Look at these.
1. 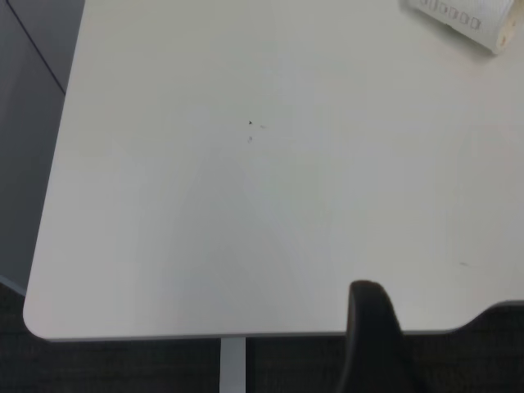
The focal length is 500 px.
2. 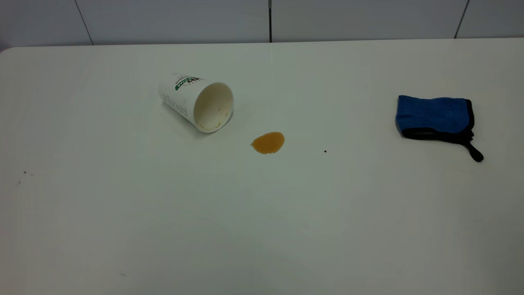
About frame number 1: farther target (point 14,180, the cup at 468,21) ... Point 14,180
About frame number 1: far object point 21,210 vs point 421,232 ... Point 21,210
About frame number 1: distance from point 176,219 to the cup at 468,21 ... 392mm
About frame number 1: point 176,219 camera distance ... 525mm
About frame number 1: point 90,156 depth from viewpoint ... 567mm
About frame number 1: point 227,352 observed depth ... 1248mm
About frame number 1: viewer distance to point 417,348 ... 1250mm
